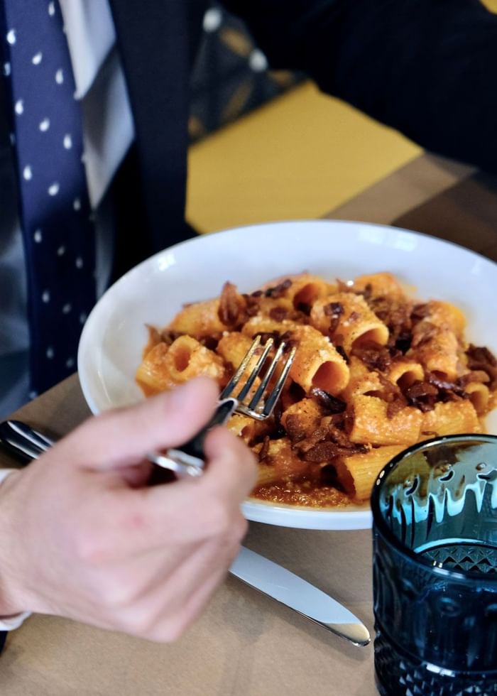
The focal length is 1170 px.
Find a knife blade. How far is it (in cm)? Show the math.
Pixel: (299, 596)
Edge pixels: (236, 557), (370, 640)
Span in pixels = sqrt((370 - 236)**2 + (640 - 557)**2) = 158 px
Actual span ~ 8.1 cm
Distance from the camera = focal length * actual span / span in pixels = 1170 * 8.1 / 158 = 60.0 cm
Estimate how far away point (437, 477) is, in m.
0.53
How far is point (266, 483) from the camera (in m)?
0.65
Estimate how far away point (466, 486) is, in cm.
53.8
